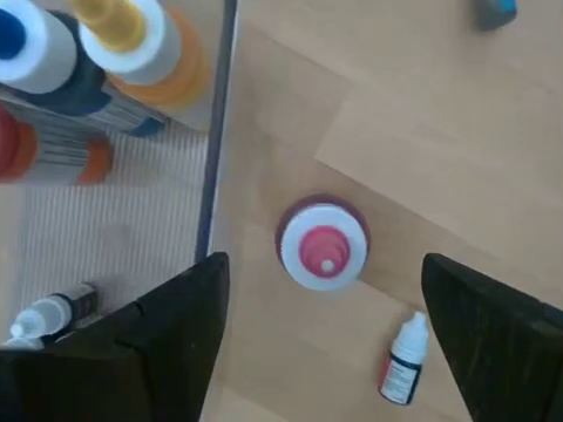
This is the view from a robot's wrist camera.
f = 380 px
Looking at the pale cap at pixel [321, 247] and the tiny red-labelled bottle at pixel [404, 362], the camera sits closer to the pale cap.
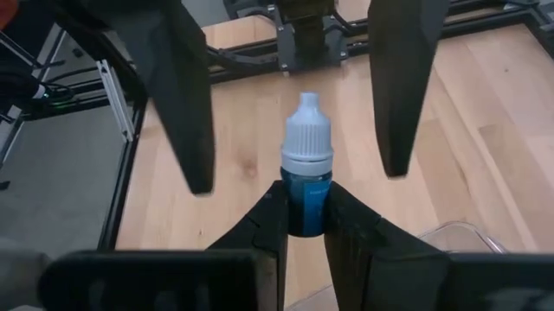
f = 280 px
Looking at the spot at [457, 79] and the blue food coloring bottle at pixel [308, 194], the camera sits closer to the blue food coloring bottle at pixel [308, 194].
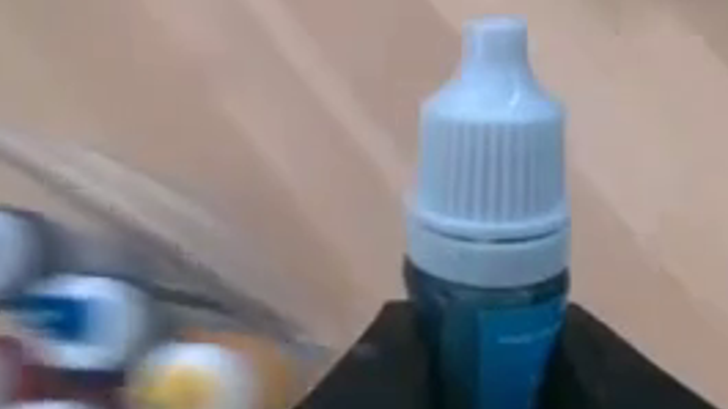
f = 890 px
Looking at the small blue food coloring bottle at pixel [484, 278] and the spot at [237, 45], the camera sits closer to the small blue food coloring bottle at pixel [484, 278].
